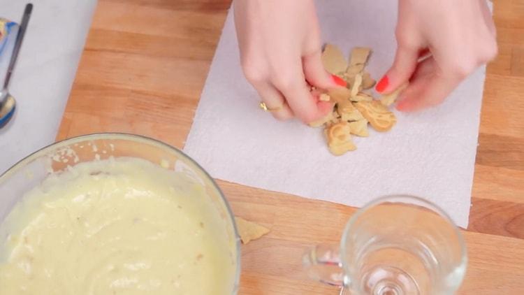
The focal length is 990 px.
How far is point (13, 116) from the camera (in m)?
0.997
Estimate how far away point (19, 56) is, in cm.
103.0
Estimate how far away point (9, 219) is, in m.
0.841
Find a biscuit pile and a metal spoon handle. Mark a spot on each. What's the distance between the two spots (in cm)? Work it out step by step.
Biscuit pile: pixel (353, 101), depth ≈ 90.8 cm
Metal spoon handle: pixel (18, 42), depth ≈ 103.0 cm
Difference in the image plane ≈ 34.4 cm
Depth difference = 103.0 - 90.8 = 12.2 cm
Distance = √(difference in the image plane² + depth difference²) = √(34.4² + 12.2²) = 36.5 cm
